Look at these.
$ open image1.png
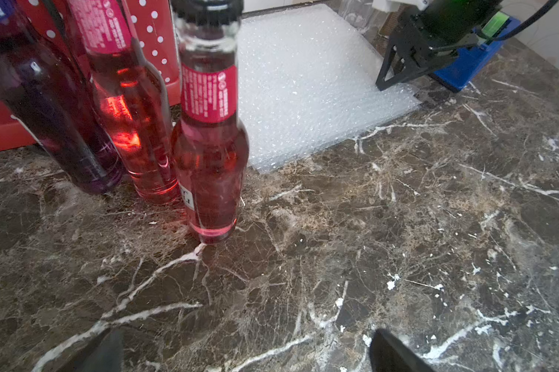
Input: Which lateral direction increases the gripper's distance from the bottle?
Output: right
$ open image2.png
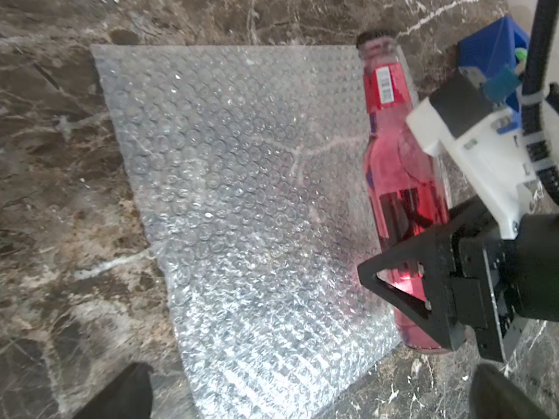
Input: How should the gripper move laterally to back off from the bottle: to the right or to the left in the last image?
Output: left
